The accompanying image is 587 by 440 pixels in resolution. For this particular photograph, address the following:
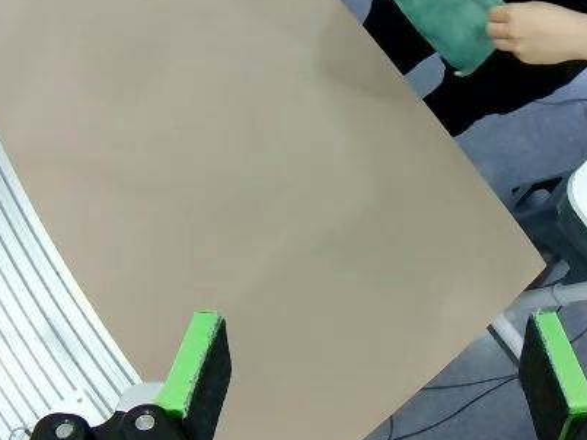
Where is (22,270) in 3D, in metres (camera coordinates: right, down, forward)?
(-0.466, 0.090, 0.825)

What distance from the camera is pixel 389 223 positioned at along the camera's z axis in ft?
2.552

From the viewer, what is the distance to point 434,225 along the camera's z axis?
786mm

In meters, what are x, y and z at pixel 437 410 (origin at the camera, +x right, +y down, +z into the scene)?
(0.458, 0.631, 1.617)

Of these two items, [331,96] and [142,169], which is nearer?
[142,169]

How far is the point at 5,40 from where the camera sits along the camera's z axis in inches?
29.77

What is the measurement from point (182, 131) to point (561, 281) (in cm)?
127.1

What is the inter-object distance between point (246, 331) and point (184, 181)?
22.9 cm

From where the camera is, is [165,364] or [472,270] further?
[472,270]

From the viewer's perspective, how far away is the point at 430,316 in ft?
2.479

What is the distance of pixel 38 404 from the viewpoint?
2.558ft

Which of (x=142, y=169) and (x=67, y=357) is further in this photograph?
(x=67, y=357)

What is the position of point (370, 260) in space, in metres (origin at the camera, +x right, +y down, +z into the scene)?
(0.111, 0.059, 0.763)

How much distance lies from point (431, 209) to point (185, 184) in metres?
0.371

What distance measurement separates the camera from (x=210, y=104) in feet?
2.560

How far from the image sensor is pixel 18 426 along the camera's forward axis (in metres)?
0.766

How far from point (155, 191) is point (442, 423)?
130.9cm

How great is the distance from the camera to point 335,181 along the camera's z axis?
78.1 centimetres

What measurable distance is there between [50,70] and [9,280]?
1.166ft

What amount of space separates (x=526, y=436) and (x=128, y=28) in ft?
5.681

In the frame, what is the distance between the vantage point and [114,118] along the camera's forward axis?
2.478 feet
